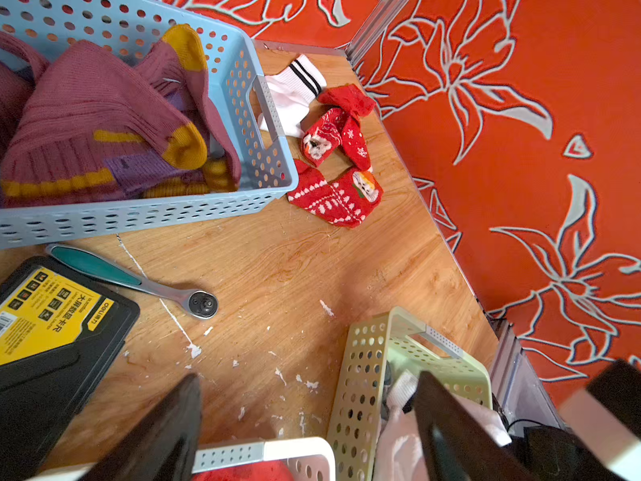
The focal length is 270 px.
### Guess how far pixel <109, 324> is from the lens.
About 209 millimetres.

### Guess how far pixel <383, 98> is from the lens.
About 695 millimetres.

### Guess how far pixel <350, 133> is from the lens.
About 493 millimetres.

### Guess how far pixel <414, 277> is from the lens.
About 519 millimetres.

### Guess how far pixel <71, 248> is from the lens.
About 219 millimetres.

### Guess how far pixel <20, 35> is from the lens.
About 235 millimetres.

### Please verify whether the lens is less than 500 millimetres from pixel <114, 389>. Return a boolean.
True

